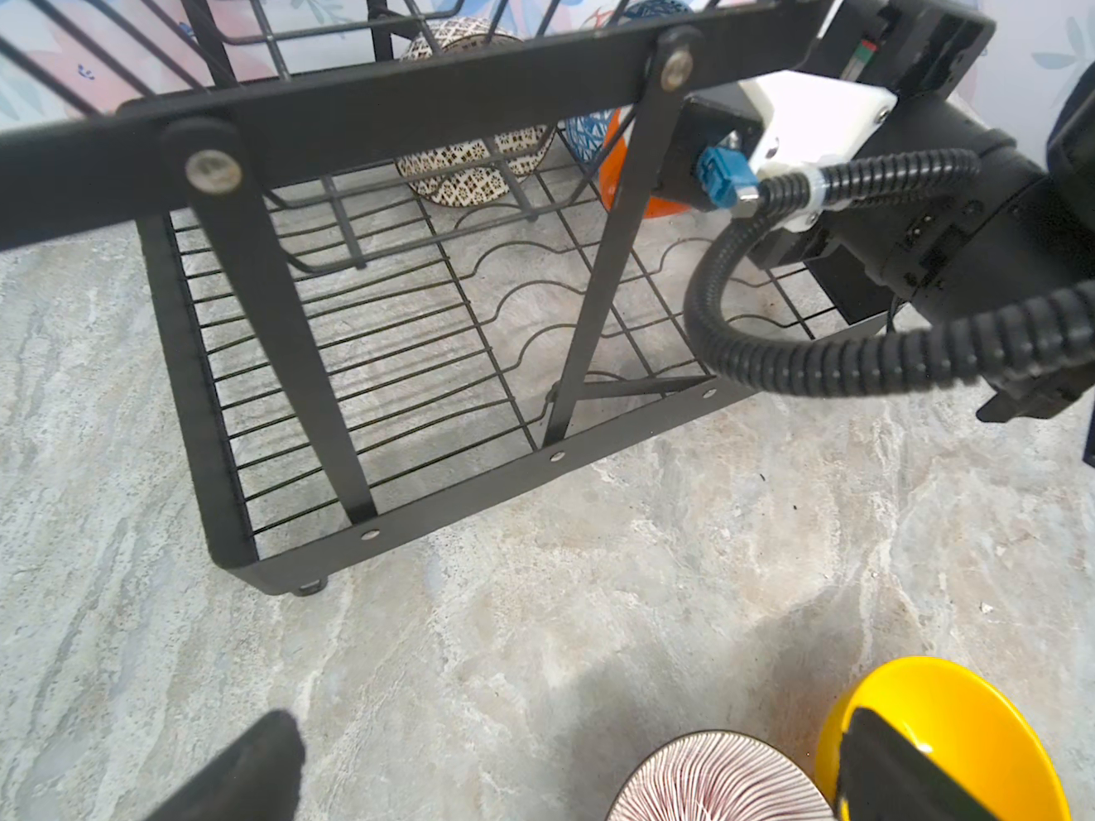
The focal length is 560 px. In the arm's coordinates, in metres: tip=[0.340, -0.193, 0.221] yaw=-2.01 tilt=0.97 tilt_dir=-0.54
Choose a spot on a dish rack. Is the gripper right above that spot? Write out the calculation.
Dish rack: pixel (415, 353)
Where the gripper would land: (507, 744)
Offset right in the image: about -0.068 m
Offset up in the image: about 0.207 m
Image right, in the arm's axes = (cos(yaw), sin(yaw)) = (cos(-2.01), sin(-2.01)) = (-0.425, -0.905)
Image up, in the arm's axes = (-sin(yaw), cos(yaw)) = (0.905, -0.425)
Move = offset right * image right + offset up * image up = -0.068 * (-0.425, -0.905) + 0.207 * (0.905, -0.425) = (0.216, -0.026) m
Target = tip + move = (0.340, -0.193) + (0.216, -0.026) = (0.556, -0.219) m
Length of the move = sqrt(0.216^2 + (-0.026)^2) = 0.218 m
Lined up (within 0.02 m)? 0.218 >= 0.02, so no
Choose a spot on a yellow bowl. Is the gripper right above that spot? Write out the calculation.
Yellow bowl: pixel (940, 705)
Where the gripper would land: (507, 744)
Offset right in the image: about 0.214 m
Offset up in the image: about 0.013 m
Image right, in the arm's axes = (cos(yaw), sin(yaw)) = (cos(-2.01), sin(-2.01)) = (-0.425, -0.905)
Image up, in the arm's axes = (-sin(yaw), cos(yaw)) = (0.905, -0.425)
Move = offset right * image right + offset up * image up = 0.214 * (-0.425, -0.905) + 0.013 * (0.905, -0.425) = (-0.079, -0.199) m
Target = tip + move = (0.340, -0.193) + (-0.079, -0.199) = (0.261, -0.392) m
Length of the move = sqrt((-0.079)^2 + (-0.199)^2) = 0.214 m
Lined up (within 0.02 m)? 0.214 >= 0.02, so no
